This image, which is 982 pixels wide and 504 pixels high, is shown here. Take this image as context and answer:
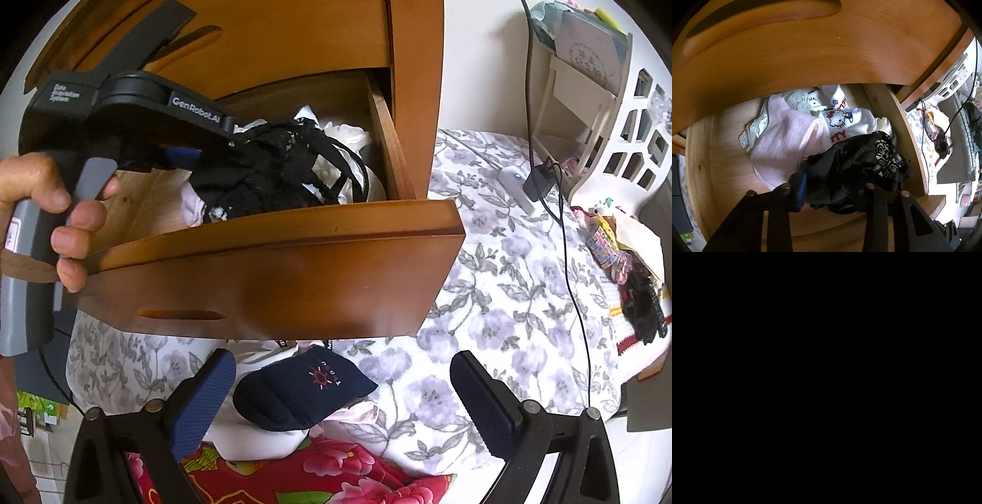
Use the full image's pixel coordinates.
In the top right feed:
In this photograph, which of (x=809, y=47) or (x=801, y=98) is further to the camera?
(x=801, y=98)

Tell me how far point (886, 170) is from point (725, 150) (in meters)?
0.240

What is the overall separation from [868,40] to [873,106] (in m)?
0.173

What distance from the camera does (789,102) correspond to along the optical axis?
6.14 inches

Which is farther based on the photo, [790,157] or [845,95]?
[845,95]

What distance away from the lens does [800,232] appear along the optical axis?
130mm

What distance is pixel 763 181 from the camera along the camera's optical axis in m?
0.142

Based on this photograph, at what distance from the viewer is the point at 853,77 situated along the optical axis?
0.097 metres

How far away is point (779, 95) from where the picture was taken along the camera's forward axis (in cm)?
16.0

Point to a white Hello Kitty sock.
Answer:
(842, 120)

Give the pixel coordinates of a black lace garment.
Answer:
[858,162]

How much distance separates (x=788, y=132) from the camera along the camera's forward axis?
12.7 centimetres

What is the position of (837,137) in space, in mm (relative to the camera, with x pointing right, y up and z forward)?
(14, -6, 144)

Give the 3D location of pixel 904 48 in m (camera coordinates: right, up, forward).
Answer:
(0.067, 0.072, 0.065)

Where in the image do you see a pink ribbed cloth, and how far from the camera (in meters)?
(786, 143), 0.124 meters

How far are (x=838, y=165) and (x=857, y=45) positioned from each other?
9.7cm

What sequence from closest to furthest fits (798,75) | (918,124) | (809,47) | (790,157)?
(809,47) → (798,75) → (790,157) → (918,124)

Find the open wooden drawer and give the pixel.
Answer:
[711,155]

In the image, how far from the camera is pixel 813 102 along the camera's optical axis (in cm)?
19.0

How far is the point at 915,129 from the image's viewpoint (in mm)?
445

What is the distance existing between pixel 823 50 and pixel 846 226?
210 mm
